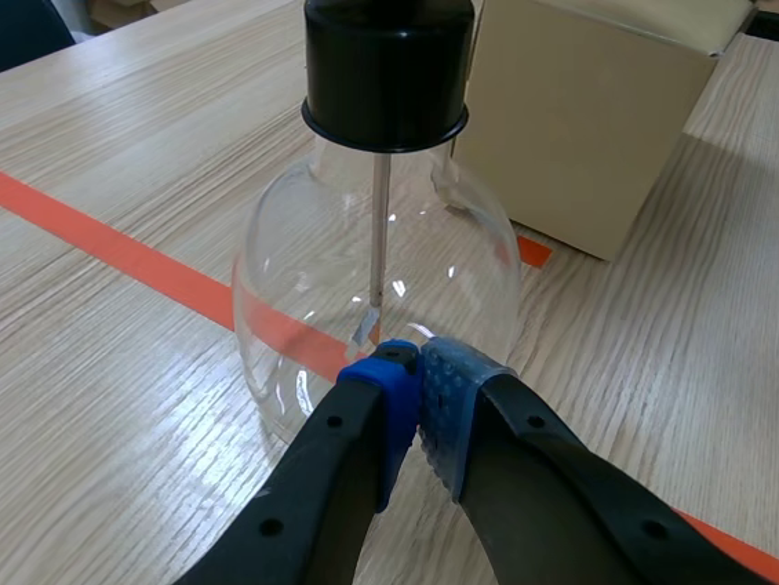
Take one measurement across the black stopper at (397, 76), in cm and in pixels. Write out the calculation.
Physical size ≈ 3.4 cm
Endpoints: (308, 76), (465, 76)
Size in pixels = 465 - 308 = 157 px
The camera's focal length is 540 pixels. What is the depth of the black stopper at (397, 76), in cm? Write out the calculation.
Distance = focal length · physical size / size in pixels = 540 · 3.4 / 157 = 11.7 cm
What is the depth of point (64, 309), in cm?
23.2
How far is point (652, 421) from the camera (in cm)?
21.1
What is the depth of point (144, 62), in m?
0.389
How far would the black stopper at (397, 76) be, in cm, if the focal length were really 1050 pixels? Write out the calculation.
Distance = focal length · physical size / size in pixels = 1050 · 3.4 / 157 = 22.7 cm
